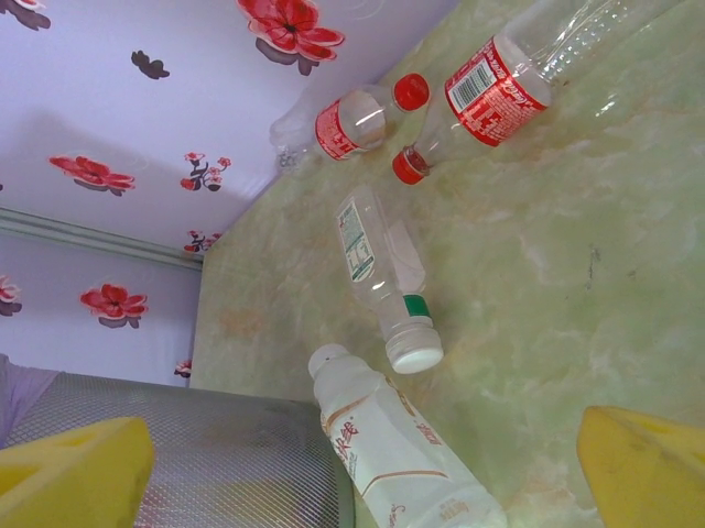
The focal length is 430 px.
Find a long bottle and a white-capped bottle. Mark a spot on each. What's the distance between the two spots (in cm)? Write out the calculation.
Long bottle: at (554, 43), depth ≈ 26.0 cm
White-capped bottle: at (414, 484), depth ≈ 25.5 cm
Difference across the image ≈ 28.1 cm
Depth difference = 26.0 - 25.5 = 0.5 cm
Straight-line distance = sqrt(difference across the image^2 + depth difference^2) = sqrt(28.1^2 + 0.5^2) = 28.1 cm
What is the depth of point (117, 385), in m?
0.308
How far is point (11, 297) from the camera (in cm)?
73.8
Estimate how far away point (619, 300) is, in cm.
24.2
